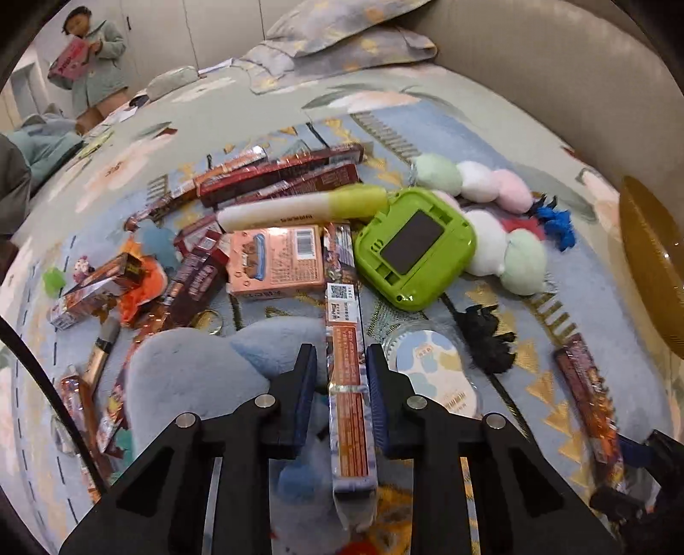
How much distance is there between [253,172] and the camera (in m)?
0.207

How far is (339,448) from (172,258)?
0.169 metres

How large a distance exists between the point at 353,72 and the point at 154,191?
490 millimetres

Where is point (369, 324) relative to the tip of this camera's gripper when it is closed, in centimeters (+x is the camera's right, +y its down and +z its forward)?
(1.8, -1.1, 2.3)

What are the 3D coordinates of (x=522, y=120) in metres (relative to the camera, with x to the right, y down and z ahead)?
(0.334, -0.300, 0.320)

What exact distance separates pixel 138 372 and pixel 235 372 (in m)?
0.047

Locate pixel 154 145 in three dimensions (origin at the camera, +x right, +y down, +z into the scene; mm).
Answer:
(-313, -236, 316)

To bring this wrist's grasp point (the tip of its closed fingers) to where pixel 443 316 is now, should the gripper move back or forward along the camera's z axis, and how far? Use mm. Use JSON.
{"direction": "forward", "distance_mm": 23}

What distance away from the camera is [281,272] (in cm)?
15.1

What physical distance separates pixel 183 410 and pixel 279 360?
5.0 centimetres

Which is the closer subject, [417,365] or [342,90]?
[417,365]

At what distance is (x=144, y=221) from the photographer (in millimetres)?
156

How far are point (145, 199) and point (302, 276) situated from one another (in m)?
0.236

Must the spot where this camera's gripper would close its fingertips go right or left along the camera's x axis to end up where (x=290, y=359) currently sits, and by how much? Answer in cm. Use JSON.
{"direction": "left", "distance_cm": 2.3}

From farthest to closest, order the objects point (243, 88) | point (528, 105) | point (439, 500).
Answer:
point (243, 88), point (528, 105), point (439, 500)

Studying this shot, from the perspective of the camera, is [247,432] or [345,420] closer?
[247,432]

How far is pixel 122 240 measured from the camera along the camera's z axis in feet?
0.652

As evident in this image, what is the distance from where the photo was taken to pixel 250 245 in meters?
0.153

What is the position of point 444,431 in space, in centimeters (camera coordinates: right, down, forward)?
(3.1, 4.3, 6.4)

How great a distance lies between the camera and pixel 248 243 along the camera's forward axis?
15.4cm

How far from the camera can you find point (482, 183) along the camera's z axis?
7.23 inches

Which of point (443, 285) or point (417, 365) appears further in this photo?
point (443, 285)

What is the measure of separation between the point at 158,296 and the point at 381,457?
167 millimetres

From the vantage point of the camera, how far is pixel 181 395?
0.084m

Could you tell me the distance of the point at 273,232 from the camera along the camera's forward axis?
157 millimetres

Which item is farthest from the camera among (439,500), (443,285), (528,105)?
(528,105)

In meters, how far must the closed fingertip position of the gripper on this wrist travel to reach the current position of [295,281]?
0.048
